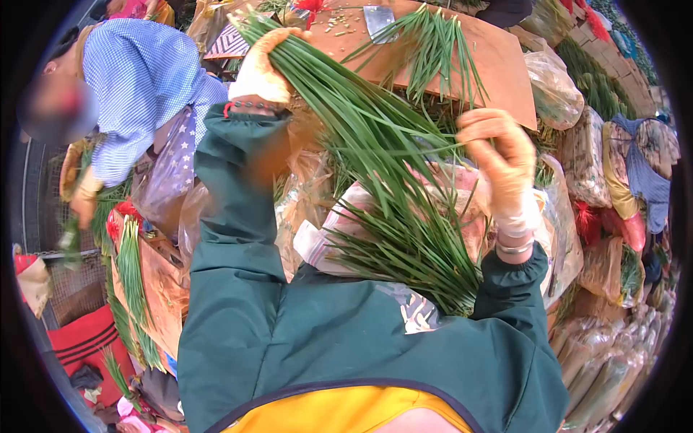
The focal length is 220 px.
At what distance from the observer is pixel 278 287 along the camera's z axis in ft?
0.935

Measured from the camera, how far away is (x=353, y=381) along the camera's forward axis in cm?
13.9

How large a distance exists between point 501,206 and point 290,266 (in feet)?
1.840

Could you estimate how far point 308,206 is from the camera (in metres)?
0.640

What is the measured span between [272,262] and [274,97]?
0.699ft

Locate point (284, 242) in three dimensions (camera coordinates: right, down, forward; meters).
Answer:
(-0.182, 0.076, 0.601)

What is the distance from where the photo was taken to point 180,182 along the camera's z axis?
52.8 cm

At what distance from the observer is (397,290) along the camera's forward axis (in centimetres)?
30.0

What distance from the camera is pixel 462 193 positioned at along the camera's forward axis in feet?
1.268

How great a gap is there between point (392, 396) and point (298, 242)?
15.68 inches

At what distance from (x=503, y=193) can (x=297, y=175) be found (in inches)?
21.59

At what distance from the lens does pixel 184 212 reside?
0.575m

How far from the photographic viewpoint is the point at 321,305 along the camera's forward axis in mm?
250

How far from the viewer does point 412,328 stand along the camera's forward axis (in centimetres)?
25.1

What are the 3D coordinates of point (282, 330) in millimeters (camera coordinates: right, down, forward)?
(-73, 126, 212)

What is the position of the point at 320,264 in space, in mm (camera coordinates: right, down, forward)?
(-56, 96, 430)

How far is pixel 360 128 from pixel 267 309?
9.02 inches
